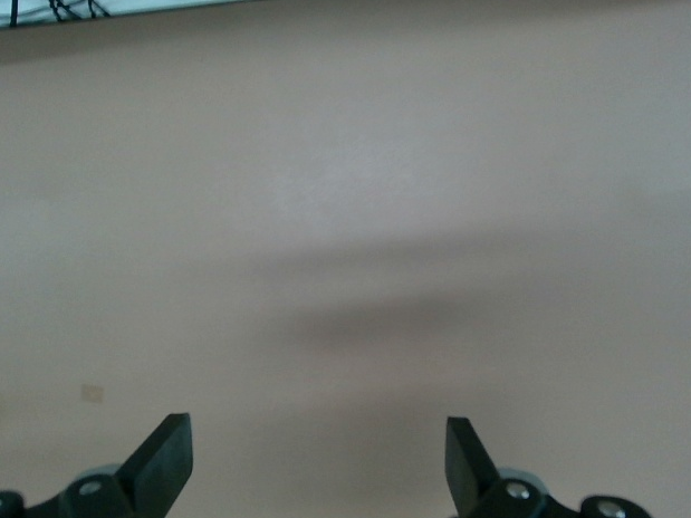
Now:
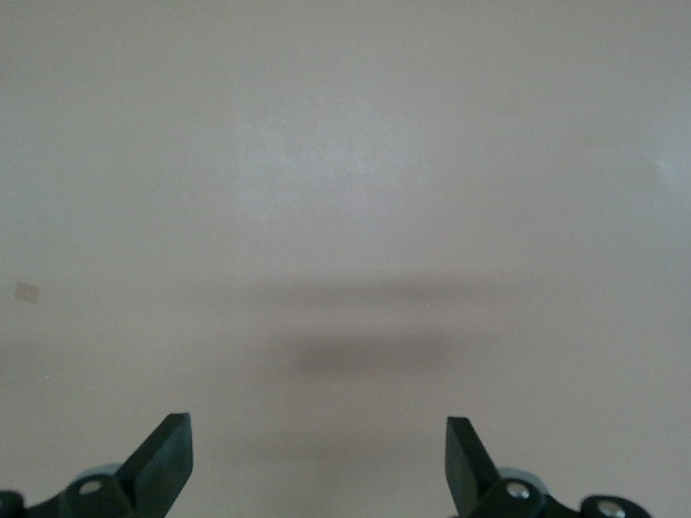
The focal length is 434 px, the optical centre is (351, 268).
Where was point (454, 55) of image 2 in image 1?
[501, 111]
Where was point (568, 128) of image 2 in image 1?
[629, 172]
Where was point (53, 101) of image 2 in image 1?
[101, 205]
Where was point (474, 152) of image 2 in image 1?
[531, 208]
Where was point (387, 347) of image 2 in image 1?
[458, 415]
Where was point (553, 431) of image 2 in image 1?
[641, 485]
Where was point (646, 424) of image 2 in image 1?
out of view
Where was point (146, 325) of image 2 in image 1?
[214, 414]
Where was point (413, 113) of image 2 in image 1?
[463, 176]
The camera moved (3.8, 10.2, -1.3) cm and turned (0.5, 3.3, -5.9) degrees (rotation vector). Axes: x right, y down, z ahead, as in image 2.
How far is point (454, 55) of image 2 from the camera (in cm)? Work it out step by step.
Match in image 1: (501, 111)
Lens distortion: small
Without the rotation = (501, 111) rotated by (-0.5, -3.3, 5.9) degrees = (488, 133)
Shift in y = 133 - 55 = 78 px
Pixels from centre = 133 - 268 = -135 px
Depth = (focal length * move down - pixels from centre * move ahead) / shift = (434 * 10.2 - (-135) * (-1.3)) / 78 = (4426.8 - 175.5) / 78 = 4251.3 / 78 = 54.5 cm
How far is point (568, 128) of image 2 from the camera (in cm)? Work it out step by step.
Match in image 1: (629, 172)
Lens distortion: small
Without the rotation = (629, 172) rotated by (-0.5, -3.3, 5.9) degrees = (602, 206)
Shift in y = 206 - 128 = 78 px
Pixels from centre = 206 - 268 = -62 px
Depth = (focal length * move down - pixels from centre * move ahead) / shift = (434 * 10.2 - (-62) * (-1.3)) / 78 = (4426.8 - 80.6) / 78 = 4346.2 / 78 = 55.7 cm
